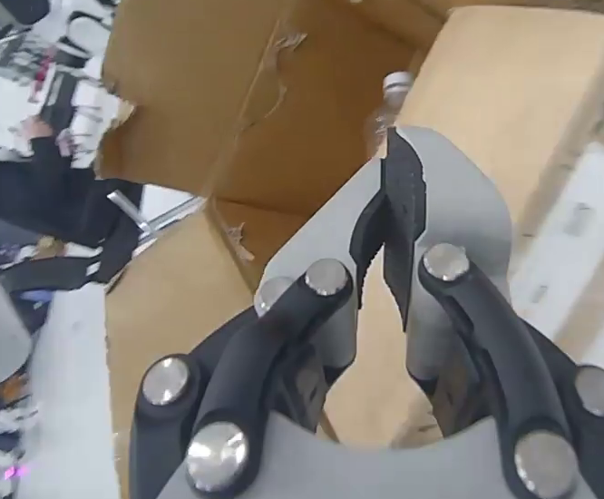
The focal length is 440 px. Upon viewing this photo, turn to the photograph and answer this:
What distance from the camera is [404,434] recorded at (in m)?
0.198

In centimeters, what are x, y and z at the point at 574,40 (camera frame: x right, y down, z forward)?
(10.6, -8.1, 14.5)

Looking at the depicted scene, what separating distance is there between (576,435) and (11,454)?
5.352m

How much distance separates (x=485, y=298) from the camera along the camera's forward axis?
0.078m

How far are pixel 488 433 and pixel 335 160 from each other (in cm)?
40.1

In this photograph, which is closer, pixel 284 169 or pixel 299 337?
pixel 299 337

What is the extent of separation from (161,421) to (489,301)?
0.056 meters

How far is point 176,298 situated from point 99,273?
1.828 m

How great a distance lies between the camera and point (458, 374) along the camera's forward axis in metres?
0.082

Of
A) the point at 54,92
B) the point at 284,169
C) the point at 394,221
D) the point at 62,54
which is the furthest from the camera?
the point at 54,92

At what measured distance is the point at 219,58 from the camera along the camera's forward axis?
359 mm

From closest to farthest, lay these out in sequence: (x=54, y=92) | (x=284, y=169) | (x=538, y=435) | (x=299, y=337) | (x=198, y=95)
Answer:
(x=538, y=435) → (x=299, y=337) → (x=198, y=95) → (x=284, y=169) → (x=54, y=92)

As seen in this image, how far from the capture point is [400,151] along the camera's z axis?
111mm

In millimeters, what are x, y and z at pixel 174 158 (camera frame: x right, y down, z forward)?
(-114, -79, 400)

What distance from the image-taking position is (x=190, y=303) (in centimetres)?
35.2

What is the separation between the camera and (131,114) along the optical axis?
0.373m

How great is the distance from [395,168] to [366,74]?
0.326 m

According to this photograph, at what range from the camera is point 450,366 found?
0.280 feet

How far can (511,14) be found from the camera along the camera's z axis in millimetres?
174

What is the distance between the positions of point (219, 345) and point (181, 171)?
1.137 feet

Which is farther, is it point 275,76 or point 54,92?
point 54,92

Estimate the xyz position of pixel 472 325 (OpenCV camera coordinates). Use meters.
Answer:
(0.029, 0.014, 0.075)
